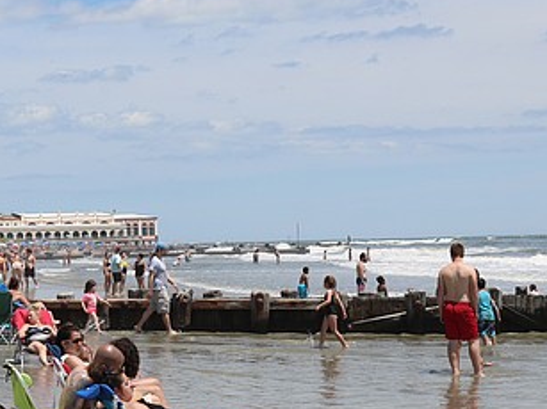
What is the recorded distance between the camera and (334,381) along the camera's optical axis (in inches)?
648

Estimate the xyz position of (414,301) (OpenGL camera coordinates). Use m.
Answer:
(2.51, -1.74, -24.44)

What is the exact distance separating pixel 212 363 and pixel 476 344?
436 cm

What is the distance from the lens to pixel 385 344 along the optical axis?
73.9ft

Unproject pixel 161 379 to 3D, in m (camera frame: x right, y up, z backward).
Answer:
(-1.42, -2.23, -17.06)

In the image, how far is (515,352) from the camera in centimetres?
2072

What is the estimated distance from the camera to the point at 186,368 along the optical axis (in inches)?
724

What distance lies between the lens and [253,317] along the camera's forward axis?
24.9m

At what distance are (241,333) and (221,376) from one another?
24.8 ft

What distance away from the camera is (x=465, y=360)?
19.2 meters

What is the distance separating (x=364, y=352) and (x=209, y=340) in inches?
144

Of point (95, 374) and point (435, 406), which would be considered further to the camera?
point (435, 406)

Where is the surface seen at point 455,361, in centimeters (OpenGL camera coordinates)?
(212, -185, -1604)

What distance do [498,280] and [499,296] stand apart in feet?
117

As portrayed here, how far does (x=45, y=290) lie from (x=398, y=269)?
28686 millimetres

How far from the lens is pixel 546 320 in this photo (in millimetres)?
24994

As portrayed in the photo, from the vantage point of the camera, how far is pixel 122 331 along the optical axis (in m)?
25.4

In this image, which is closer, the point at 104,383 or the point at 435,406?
the point at 104,383

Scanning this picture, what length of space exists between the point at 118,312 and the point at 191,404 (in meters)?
11.9

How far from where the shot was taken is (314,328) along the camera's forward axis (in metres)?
24.8
